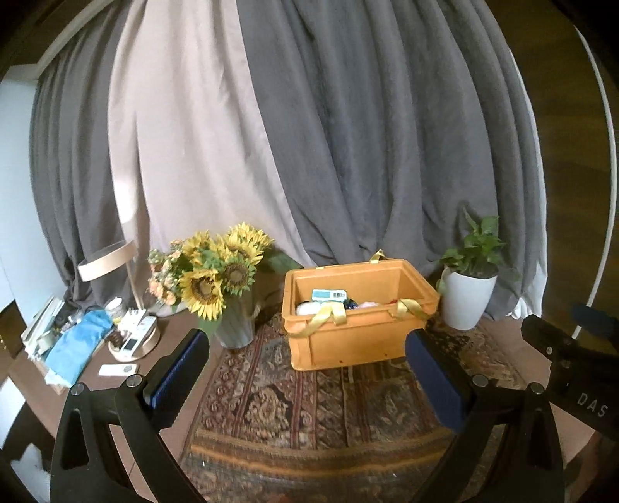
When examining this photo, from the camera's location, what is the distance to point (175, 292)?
1.284ft

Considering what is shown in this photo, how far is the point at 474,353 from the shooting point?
0.407 metres

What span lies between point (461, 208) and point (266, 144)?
1.689 ft

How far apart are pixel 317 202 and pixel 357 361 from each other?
359 mm

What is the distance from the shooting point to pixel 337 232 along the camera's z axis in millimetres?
563

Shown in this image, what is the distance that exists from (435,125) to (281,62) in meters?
0.385

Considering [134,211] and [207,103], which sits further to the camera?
[134,211]

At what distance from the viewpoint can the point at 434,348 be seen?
0.084m

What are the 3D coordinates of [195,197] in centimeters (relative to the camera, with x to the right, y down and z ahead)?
(-27.8, -16.3, 53.3)

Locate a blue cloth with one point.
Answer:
[77,344]

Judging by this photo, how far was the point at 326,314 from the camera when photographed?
1.272 feet

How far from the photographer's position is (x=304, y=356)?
0.440 metres

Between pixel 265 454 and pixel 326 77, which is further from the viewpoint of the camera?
pixel 326 77

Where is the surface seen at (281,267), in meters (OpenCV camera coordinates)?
(-0.061, 0.010, 0.551)

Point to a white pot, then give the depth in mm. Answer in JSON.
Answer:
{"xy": [466, 298], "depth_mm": 445}

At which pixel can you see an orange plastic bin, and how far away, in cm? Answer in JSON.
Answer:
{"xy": [348, 341], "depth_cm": 43.2}

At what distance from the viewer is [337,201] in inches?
20.37

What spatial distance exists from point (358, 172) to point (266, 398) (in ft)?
1.672

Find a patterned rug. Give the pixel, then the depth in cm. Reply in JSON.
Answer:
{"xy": [329, 402], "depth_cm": 37.5}

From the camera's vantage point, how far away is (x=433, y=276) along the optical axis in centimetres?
64.3
